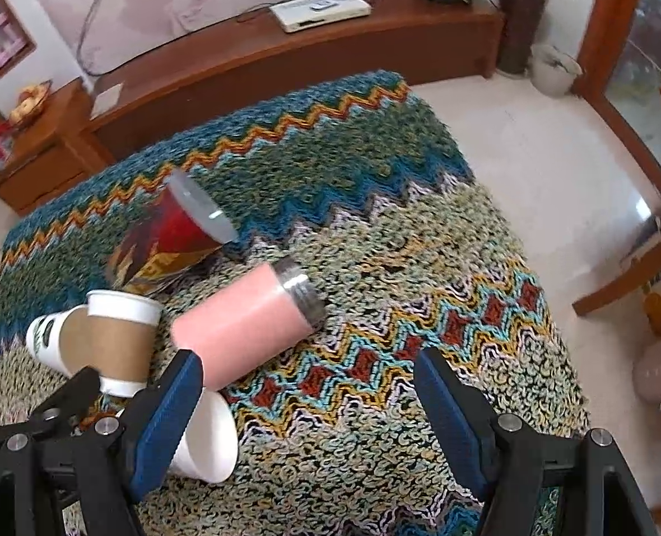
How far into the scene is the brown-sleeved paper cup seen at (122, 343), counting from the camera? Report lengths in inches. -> 9.3 inches
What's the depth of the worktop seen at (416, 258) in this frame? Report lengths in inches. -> 11.7 inches
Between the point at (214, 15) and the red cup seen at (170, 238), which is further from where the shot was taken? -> The point at (214, 15)
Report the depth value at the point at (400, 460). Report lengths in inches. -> 9.2 inches
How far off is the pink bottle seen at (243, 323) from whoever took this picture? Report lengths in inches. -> 9.1 inches
